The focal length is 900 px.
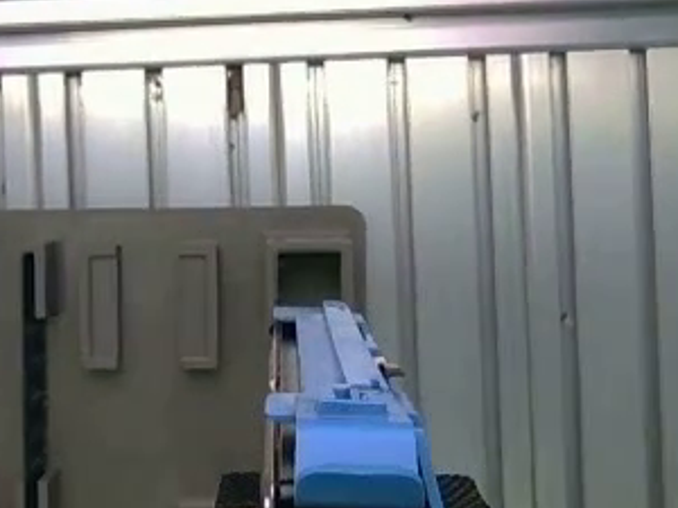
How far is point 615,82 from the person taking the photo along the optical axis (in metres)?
0.446

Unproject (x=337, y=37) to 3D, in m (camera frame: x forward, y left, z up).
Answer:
(0.435, 0.001, 0.107)

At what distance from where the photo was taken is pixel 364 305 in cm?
44.1

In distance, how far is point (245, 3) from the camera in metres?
0.429

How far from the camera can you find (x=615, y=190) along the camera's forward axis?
45.0cm

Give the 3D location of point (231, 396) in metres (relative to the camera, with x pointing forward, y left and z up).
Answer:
(0.435, 0.052, -0.068)

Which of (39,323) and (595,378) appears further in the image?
(595,378)

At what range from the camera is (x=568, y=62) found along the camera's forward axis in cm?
44.3

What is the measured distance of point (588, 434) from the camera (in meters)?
0.458

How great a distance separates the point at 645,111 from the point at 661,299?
9.3cm

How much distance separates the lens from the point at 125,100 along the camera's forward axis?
431 mm

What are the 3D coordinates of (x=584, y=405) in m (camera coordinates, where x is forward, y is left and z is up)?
(0.457, -0.120, -0.074)

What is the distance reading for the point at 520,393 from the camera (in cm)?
45.5

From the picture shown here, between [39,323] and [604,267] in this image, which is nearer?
[39,323]

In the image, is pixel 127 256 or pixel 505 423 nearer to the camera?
pixel 127 256

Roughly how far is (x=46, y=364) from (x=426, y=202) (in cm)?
20.0

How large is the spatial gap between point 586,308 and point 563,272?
0.021 meters

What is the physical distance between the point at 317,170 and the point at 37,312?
5.85 inches

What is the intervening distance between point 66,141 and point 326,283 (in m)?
0.145

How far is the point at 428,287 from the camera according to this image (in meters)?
0.448
